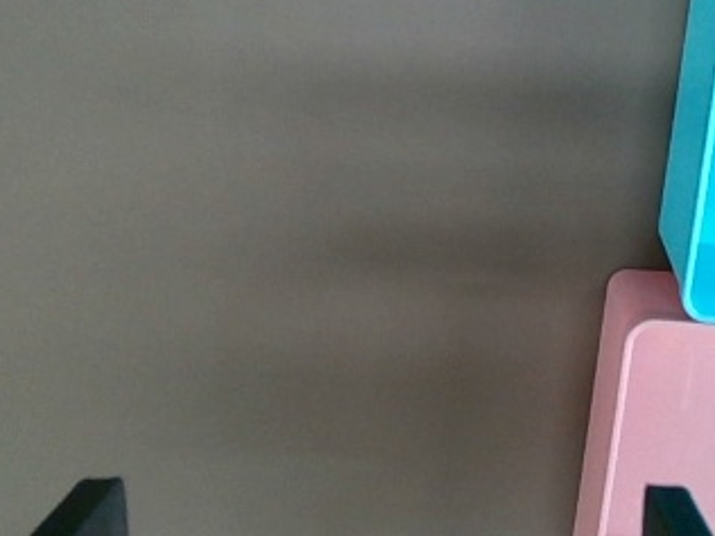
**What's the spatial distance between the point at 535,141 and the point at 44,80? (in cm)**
30.1 centimetres

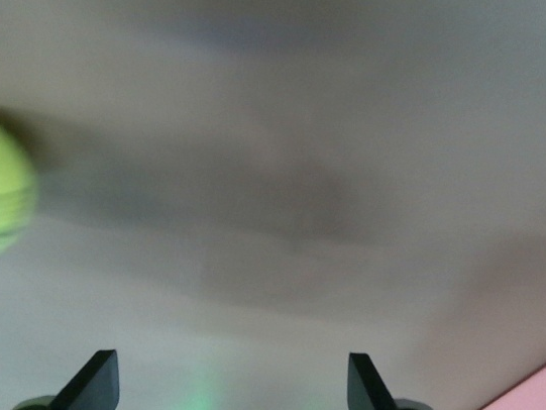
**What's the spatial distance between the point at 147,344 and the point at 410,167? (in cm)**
22.9 centimetres

